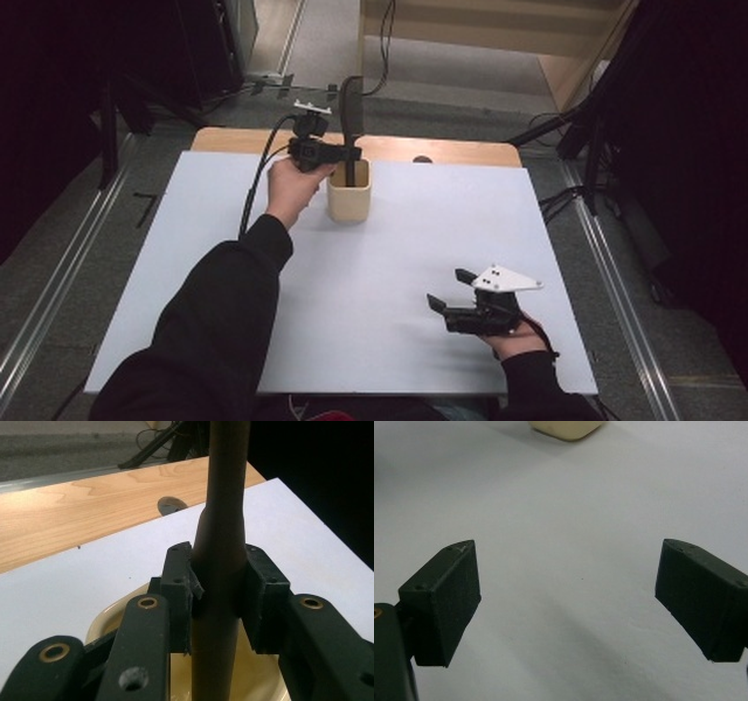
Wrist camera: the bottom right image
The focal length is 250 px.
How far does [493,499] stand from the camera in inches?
8.94

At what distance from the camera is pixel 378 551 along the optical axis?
19.2cm

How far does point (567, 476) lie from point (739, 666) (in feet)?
0.648

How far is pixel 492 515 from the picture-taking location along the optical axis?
0.214 metres

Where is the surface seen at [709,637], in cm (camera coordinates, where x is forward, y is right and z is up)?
(8.1, 4.6, -2.4)

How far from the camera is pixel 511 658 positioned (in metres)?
0.142

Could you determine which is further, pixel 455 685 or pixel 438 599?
pixel 455 685

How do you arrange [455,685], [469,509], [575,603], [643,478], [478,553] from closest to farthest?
[455,685], [575,603], [478,553], [469,509], [643,478]

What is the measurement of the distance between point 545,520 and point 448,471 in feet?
0.416

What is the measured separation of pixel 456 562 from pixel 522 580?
94mm

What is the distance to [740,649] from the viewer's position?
0.078 m

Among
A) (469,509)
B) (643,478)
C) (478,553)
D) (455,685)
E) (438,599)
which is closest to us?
(438,599)

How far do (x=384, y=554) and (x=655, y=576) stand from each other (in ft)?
0.659

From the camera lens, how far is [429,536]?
7.92 inches

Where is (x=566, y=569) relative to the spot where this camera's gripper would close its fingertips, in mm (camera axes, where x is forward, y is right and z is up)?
(67, 0, 0)

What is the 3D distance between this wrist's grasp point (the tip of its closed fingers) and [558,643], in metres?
0.054

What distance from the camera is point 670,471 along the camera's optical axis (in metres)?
0.249

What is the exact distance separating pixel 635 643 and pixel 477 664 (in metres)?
0.090

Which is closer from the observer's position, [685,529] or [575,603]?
[575,603]

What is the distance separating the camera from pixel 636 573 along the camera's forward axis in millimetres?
177

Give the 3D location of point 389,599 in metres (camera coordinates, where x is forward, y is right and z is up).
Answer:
(0.165, -0.115, -0.026)

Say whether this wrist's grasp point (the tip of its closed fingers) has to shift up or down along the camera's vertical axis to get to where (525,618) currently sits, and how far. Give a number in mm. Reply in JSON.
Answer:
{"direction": "down", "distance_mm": 29}

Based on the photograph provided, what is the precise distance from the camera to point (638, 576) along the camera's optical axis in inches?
6.91

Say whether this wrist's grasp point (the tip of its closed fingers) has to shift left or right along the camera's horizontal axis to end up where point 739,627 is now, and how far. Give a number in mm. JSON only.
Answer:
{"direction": "right", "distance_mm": 47}

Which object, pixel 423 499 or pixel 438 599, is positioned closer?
pixel 438 599

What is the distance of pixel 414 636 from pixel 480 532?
14.1 cm

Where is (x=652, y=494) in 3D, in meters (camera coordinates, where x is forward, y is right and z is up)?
(0.229, 0.081, 0.060)
